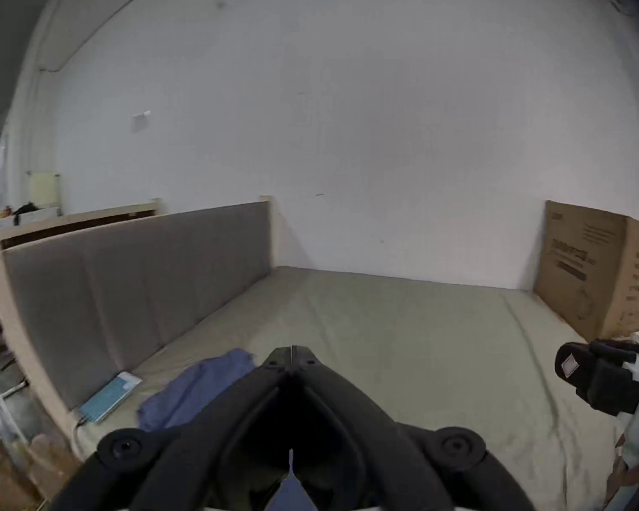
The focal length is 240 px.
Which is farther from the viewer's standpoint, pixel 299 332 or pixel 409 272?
pixel 409 272

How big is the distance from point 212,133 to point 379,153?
0.96 meters

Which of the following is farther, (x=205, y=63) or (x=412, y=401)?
(x=205, y=63)

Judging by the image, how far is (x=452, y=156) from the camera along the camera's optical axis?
0.99 m

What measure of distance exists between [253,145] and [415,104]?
86.6cm

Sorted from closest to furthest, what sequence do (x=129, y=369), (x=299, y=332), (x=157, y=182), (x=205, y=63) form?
(x=129, y=369) < (x=299, y=332) < (x=205, y=63) < (x=157, y=182)

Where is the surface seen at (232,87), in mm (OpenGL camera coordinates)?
(-478, 985, -1112)

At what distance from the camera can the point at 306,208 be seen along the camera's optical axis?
1213 mm

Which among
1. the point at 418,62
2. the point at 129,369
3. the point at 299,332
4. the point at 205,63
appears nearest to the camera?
the point at 129,369

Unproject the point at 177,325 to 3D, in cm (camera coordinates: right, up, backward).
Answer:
(-40.4, -20.6, -59.3)

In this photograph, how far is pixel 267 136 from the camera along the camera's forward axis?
1.16m

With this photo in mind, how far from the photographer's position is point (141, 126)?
51.58 inches

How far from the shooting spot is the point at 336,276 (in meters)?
1.19

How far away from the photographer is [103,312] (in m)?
0.37

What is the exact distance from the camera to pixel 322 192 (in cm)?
117.5

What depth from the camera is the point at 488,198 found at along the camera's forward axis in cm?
99.7

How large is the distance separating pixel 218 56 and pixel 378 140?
3.690 ft

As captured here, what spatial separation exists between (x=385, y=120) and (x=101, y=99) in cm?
260.0

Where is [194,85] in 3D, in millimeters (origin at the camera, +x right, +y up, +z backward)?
(-768, 1103, -1147)

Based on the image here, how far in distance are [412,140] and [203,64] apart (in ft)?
4.45

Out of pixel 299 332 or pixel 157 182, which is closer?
pixel 299 332

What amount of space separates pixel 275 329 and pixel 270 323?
4.2 centimetres

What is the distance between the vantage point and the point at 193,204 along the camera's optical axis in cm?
136.0
